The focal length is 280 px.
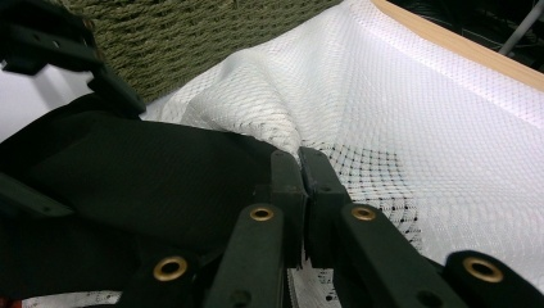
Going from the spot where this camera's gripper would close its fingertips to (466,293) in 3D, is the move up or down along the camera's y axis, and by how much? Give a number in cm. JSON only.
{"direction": "down", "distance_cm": 1.9}

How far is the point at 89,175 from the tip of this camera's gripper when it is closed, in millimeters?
134

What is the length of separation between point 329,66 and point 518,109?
8.23 inches

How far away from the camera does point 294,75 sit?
321mm

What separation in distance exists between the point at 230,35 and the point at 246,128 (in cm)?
19.4

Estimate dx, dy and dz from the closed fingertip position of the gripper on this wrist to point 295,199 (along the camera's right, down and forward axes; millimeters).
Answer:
(-2, 5, -31)

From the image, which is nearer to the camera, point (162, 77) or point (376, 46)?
point (162, 77)

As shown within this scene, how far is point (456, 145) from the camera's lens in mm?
268

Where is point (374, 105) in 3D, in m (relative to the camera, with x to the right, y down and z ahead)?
(0.110, -0.052, 0.296)

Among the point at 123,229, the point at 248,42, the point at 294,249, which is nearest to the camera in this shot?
the point at 294,249

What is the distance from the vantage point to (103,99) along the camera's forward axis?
8.18 inches

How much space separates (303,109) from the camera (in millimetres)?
288

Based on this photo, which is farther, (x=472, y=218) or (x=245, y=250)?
(x=472, y=218)

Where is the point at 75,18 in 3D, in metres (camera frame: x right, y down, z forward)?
(-0.130, -0.090, 0.183)

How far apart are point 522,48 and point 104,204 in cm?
182.4

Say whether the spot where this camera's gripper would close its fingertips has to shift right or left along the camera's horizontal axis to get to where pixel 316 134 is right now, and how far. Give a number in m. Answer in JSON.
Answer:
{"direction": "right", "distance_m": 0.034}

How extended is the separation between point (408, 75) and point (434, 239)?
0.672 ft

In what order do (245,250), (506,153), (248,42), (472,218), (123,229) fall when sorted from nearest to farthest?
(245,250)
(123,229)
(472,218)
(506,153)
(248,42)

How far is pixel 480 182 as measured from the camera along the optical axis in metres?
0.242

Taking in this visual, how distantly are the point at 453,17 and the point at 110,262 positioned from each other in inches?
77.14

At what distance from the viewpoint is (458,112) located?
0.968 feet

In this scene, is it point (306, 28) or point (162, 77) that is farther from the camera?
point (306, 28)

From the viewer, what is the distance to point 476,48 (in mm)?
380

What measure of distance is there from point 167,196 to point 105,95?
10.1 centimetres

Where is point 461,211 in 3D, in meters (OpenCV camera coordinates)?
(0.149, 0.044, 0.216)

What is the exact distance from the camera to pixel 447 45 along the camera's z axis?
1.243 feet

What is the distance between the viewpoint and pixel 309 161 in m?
0.107
